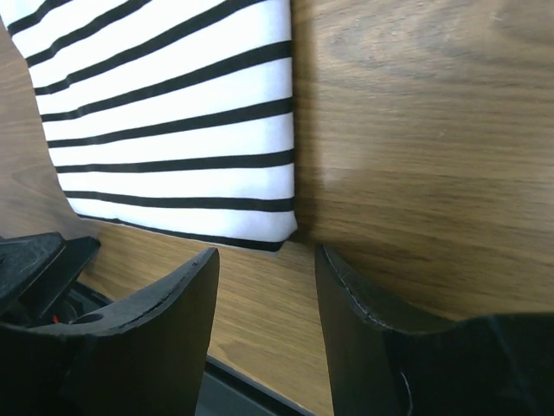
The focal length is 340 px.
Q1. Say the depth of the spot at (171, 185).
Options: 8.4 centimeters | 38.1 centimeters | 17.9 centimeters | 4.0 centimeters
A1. 17.9 centimeters

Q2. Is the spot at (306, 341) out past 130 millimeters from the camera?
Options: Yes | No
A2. Yes

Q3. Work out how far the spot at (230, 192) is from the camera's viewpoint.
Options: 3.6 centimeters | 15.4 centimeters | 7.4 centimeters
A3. 15.4 centimeters

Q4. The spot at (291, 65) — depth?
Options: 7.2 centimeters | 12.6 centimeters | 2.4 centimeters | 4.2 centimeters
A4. 12.6 centimeters

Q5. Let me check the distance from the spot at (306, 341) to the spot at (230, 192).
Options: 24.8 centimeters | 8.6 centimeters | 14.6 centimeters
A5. 8.6 centimeters

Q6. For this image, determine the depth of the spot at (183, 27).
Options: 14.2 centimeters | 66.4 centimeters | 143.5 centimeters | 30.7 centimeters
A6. 14.2 centimeters

